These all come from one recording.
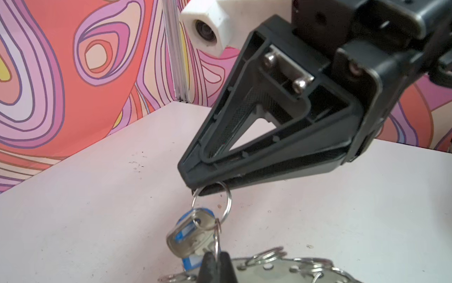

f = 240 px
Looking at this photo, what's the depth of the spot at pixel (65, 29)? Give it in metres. 0.502 m
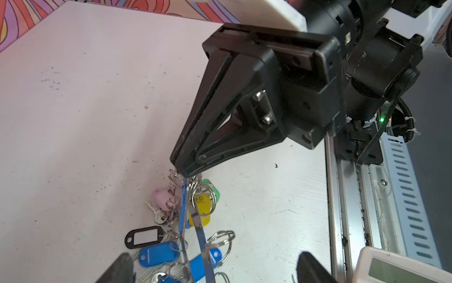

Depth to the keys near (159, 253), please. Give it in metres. 0.289 m
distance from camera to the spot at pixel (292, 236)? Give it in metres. 0.315 m
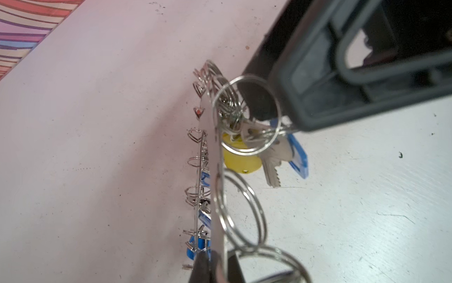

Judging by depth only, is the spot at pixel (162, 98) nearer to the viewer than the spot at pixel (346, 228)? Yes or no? no
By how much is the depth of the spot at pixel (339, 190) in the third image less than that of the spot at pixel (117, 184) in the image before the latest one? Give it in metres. 0.057 m
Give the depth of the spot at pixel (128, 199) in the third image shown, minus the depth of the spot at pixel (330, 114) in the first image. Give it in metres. 0.206 m
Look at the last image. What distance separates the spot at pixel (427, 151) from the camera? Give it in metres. 0.289 m
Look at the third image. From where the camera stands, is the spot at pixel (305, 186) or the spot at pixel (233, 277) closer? the spot at pixel (233, 277)
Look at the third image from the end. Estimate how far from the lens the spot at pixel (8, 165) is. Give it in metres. 0.462 m
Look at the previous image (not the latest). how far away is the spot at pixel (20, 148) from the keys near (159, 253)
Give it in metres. 0.287 m
